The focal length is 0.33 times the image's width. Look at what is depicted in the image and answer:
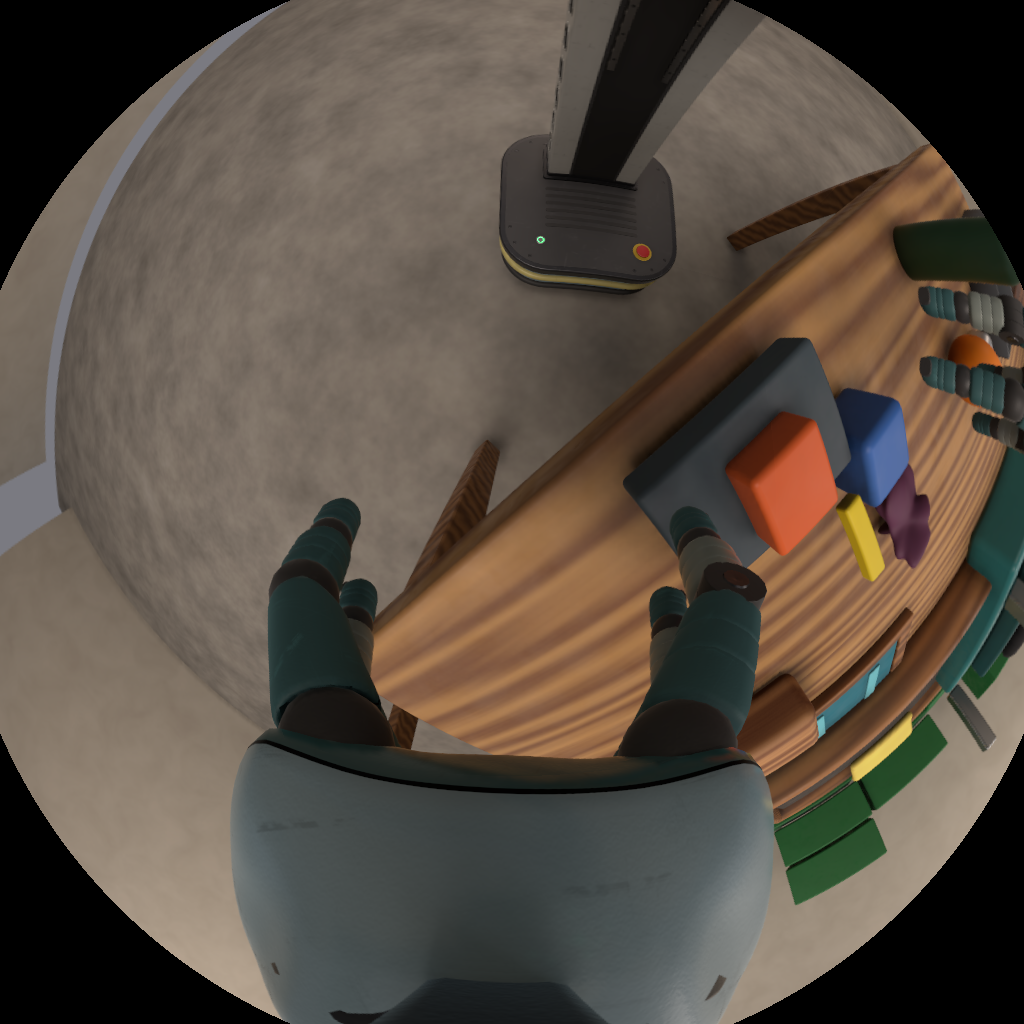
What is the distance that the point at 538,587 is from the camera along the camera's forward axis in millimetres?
224

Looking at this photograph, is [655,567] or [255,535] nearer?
[655,567]

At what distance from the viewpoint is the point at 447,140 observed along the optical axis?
1.971 feet

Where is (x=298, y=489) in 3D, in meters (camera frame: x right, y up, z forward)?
(-0.819, 0.086, 1.109)

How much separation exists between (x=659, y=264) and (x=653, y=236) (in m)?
0.08

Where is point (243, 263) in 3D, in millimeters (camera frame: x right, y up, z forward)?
(-1031, 954, 737)

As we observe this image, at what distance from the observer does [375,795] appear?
24mm

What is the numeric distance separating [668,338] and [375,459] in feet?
3.40

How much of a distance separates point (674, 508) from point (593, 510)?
0.06m

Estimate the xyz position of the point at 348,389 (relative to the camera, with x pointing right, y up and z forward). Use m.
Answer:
(-0.537, 0.403, 0.966)

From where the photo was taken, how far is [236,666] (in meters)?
1.65

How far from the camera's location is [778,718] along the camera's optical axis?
0.24m

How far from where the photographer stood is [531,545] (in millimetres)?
211

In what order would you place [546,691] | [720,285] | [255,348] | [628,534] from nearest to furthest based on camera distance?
[628,534] < [546,691] < [720,285] < [255,348]

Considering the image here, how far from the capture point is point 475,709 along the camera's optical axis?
0.940ft

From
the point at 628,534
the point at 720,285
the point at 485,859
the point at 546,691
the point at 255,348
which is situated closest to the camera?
the point at 485,859

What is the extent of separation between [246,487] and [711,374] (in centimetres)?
155.8

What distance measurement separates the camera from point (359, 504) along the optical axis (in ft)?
3.71

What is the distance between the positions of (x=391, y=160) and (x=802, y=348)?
1328 mm

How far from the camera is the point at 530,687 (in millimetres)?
270

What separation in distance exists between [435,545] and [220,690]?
127.87 inches

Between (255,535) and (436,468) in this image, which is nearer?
(436,468)

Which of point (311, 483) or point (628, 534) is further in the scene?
point (311, 483)
